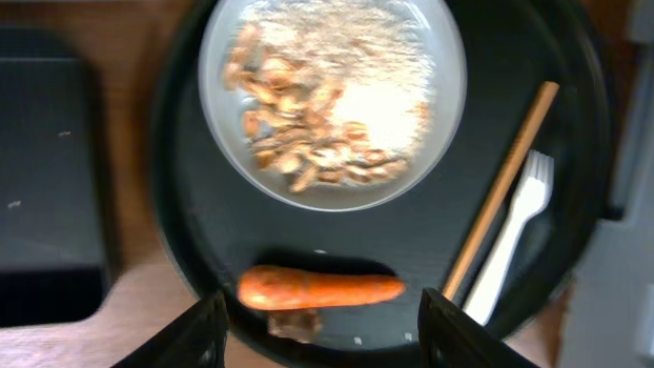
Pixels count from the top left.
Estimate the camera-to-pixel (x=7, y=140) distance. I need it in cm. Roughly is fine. 24
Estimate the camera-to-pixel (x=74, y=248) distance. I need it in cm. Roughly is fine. 26
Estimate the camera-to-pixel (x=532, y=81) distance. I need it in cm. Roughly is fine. 28
